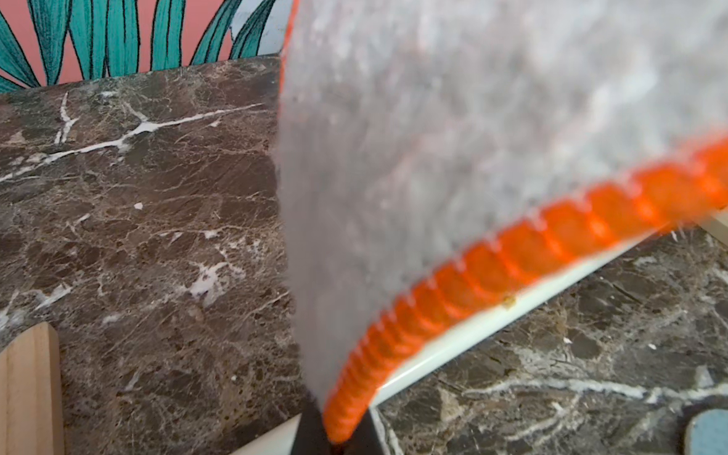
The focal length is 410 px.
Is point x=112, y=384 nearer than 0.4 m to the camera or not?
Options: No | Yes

Yes

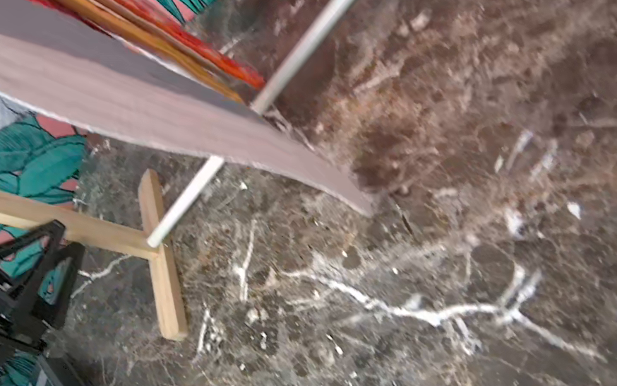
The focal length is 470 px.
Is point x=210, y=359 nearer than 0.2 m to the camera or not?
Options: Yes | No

No

